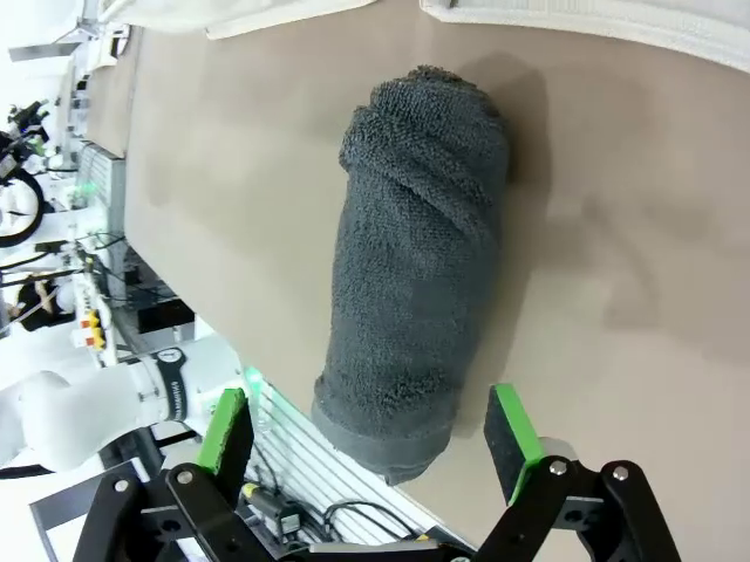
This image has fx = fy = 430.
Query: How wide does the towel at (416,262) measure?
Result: Best guess: 7.6 centimeters.
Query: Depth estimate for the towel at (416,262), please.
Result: About 17.5 centimeters from the camera.
